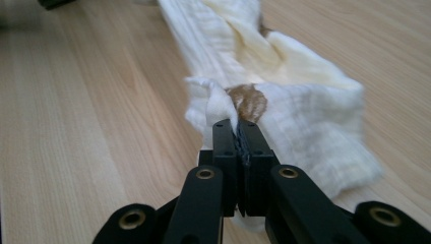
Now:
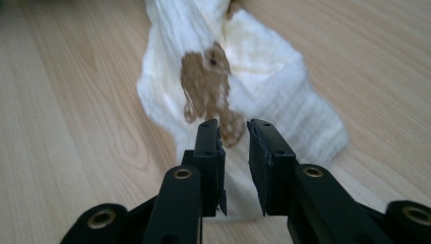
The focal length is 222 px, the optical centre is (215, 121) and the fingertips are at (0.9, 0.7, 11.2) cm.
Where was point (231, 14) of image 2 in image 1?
[265, 32]
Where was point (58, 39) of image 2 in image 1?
[99, 60]
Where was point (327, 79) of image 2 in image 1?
[375, 112]
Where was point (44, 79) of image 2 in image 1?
[86, 101]
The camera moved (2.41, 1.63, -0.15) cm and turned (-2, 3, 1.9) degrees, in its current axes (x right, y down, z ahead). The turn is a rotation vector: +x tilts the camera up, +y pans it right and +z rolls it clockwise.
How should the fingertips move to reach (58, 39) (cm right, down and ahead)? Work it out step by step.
Same point in image 1: (99, 60)
Lens distortion: small
Without the rotation = (99, 60) rotated by (2, -3, -1.9) degrees = (80, 54)
Shift in x = 80 − 58 = 22 px
Pixels from centre = 80 − 215 = -135 px
Depth = (focal length × move right − pixels from centre × move ahead) / shift = (222 × 2.41 − (-135) × (-0.15)) / 22 = (535.02 − 20.25) / 22 = 514.77 / 22 = 23.4 cm
Right of the camera ≈ -16.7 cm
Down from the camera ≈ -8.8 cm
From the fingertips = (right, down, depth) − fingertips = (-16.7, -8.8, 23.4) − (0.9, 0.7, 11.2) = (-17.6, -9.5, 12.2) cm
Is that point where the fingertips would close? no
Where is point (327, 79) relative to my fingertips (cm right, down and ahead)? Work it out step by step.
Same point in image 1: (375, 112)
Lens distortion: small
Without the rotation = (375, 112) rotated by (2, -3, -1.9) degrees = (358, 100)
Shift in x = 358 − 327 = 31 px
Pixels from centre = 358 − 215 = 143 px
Depth = (focal length × move right − pixels from centre × move ahead) / shift = (222 × 2.41 − 143 × (-0.15)) / 31 = (535.02 − (-21.45)) / 31 = 556.47 / 31 = 18.0 cm
Right of the camera ≈ 9.3 cm
Down from the camera ≈ -3.4 cm
From the fingertips = (right, down, depth) − fingertips = (9.3, -3.4, 18.0) − (0.9, 0.7, 11.2) = (8.4, -4.1, 6.8) cm
Is that point where the fingertips would close? no
